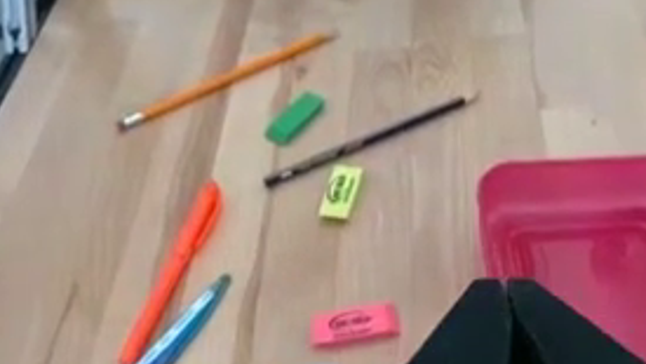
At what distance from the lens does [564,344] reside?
8.0 centimetres

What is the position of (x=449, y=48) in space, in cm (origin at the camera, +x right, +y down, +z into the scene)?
(10.3, -10.7, 60.4)

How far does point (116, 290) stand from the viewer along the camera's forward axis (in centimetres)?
49.5

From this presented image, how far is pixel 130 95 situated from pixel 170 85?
0.103 ft

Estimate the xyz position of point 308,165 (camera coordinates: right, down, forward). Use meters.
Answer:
(-0.008, -0.011, 0.537)

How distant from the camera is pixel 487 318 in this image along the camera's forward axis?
8.8 centimetres

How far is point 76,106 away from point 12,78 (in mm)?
75

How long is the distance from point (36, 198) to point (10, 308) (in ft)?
0.301

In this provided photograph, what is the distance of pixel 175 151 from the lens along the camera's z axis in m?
0.572

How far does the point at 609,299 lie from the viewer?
1.402 ft

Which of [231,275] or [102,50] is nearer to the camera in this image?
[231,275]

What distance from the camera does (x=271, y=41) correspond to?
64.4 centimetres

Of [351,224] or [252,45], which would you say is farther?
[252,45]

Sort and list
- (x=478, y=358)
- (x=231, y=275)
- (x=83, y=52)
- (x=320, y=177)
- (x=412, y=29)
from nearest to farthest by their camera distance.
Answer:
(x=478, y=358) → (x=231, y=275) → (x=320, y=177) → (x=412, y=29) → (x=83, y=52)

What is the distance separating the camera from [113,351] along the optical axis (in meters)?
0.465

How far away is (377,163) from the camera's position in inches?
20.98

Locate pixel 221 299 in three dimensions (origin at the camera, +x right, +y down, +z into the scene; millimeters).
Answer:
(-60, 71, 476)

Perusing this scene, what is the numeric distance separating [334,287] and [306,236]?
4.6 cm

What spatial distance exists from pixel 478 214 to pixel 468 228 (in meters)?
0.014

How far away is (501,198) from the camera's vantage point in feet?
1.478

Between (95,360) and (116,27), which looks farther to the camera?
(116,27)

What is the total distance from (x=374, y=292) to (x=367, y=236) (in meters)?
0.044

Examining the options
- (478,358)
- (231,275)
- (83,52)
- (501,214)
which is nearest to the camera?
(478,358)
